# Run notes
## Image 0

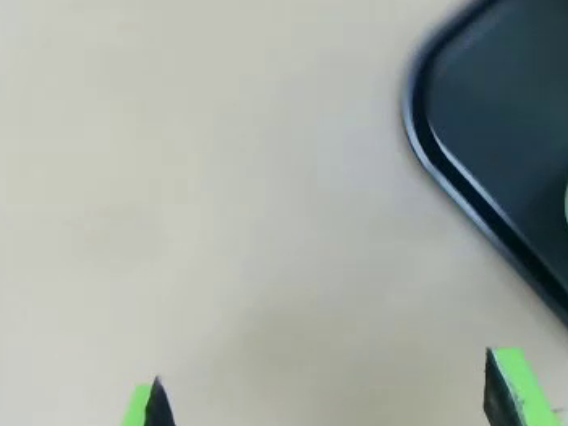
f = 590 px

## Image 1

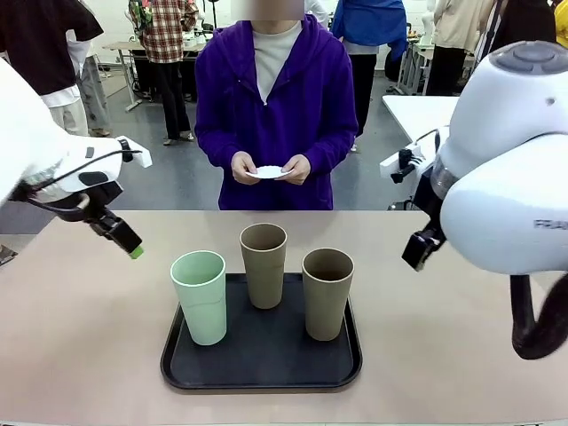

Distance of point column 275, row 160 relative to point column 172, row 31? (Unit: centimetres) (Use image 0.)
Just about 9.9 cm.
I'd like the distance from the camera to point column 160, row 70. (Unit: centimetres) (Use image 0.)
Around 33.1 cm.
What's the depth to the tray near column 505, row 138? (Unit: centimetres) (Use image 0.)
Approximately 29.6 cm.
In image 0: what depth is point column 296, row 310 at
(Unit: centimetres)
Point column 296, row 310 sits about 32.1 cm away.
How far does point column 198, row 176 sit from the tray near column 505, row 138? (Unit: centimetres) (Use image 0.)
Close to 17.1 cm.
